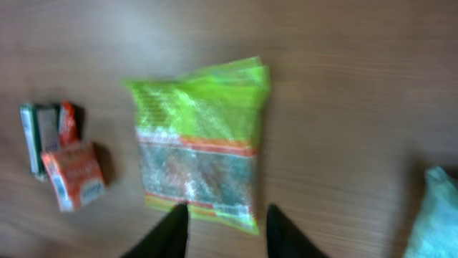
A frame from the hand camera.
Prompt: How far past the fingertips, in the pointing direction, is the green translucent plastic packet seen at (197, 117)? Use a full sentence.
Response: To be level with the green translucent plastic packet seen at (197, 117), the gripper must still advance 14.2 centimetres.

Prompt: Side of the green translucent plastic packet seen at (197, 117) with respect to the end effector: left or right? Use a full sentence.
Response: To center on the green translucent plastic packet seen at (197, 117), the arm must translate left.

